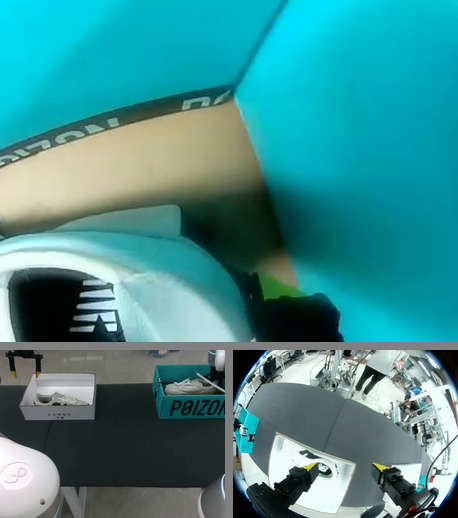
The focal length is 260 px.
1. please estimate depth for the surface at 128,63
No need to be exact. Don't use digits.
ninety-two millimetres
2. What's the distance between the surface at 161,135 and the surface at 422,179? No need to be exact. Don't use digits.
one hundred thirty-nine millimetres
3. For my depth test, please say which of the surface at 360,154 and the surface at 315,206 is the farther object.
the surface at 315,206
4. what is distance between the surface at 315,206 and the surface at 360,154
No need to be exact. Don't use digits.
forty-four millimetres
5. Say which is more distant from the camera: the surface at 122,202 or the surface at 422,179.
the surface at 122,202
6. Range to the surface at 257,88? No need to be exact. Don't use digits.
one hundred thirty-three millimetres
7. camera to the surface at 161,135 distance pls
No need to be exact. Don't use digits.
one hundred fifty-three millimetres
